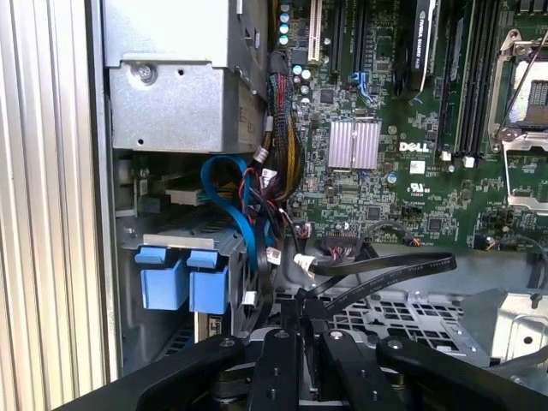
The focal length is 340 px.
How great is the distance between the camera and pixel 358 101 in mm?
304

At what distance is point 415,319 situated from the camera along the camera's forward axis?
0.305 m

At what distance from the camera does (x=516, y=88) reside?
28.7 cm

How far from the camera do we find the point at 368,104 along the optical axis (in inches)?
11.94

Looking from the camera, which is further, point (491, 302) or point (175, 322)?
point (175, 322)

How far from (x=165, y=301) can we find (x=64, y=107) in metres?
0.272

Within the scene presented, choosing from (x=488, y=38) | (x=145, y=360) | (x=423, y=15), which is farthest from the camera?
(x=488, y=38)

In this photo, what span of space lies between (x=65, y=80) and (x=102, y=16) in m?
0.227

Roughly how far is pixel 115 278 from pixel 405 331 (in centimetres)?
23.1

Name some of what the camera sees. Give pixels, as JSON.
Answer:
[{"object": "flat black cable", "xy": [394, 265]}, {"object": "loose wires", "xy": [266, 215]}]

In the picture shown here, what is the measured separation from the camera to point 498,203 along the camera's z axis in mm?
308

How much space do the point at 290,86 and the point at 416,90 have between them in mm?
89

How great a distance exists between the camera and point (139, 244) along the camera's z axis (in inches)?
8.22

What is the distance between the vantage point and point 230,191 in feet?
0.894

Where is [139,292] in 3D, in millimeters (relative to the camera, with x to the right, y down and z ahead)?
(-93, 57, 232)

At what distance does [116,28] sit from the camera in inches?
6.77

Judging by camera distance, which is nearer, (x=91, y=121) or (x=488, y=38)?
(x=91, y=121)

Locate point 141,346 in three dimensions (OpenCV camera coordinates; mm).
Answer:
(-97, 101, 246)
